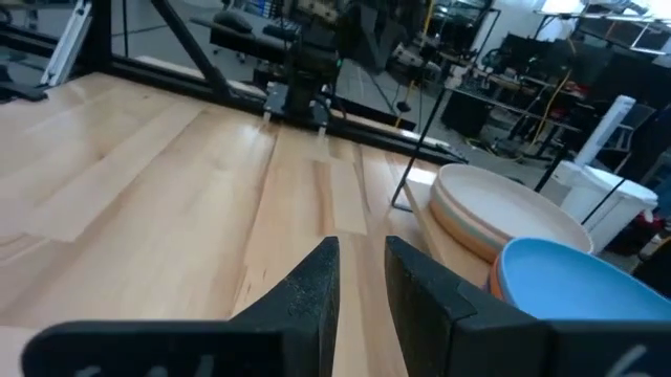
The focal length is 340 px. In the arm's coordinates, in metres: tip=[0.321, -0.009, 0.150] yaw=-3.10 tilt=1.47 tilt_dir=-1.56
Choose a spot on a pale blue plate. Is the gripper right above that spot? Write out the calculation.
Pale blue plate: at (560, 284)
Spot straight below the gripper: below the picture
Gap right in the picture ≈ 0.213 m
Gap up in the picture ≈ 0.129 m
Picture right, in the arm's axes = (cos(yaw), sin(yaw)) = (cos(-3.10), sin(-3.10)) = (-0.999, -0.042)
Picture up, in the arm's axes = (-sin(yaw), cos(yaw)) = (0.042, -0.999)
Move = gap right · picture right + gap up · picture up = 0.213 · (-0.999, -0.042) + 0.129 · (0.042, -0.999) = (-0.207, -0.138) m
Goal = tip + move = (0.321, -0.009) + (-0.207, -0.138) = (0.114, -0.147) m
Length of the move = √((-0.207)² + (-0.138)²) = 0.249 m
Lined up (within 0.02 m)? 0.249 ≥ 0.02, so no
